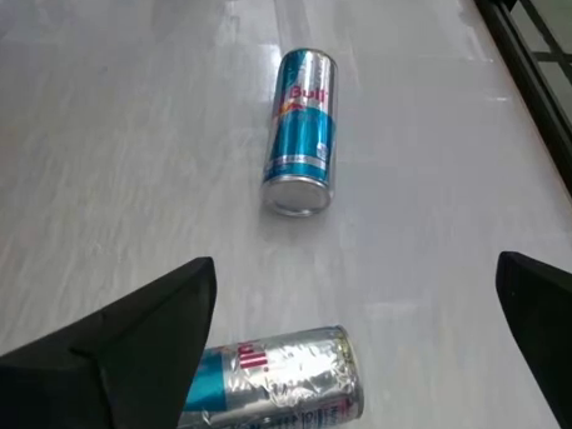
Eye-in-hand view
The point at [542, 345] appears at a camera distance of 0.085 m.
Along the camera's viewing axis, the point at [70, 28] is 0.389 m out.
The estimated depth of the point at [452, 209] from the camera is 0.327 m.
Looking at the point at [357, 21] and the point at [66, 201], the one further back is the point at [357, 21].
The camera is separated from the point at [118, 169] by 0.318 m.
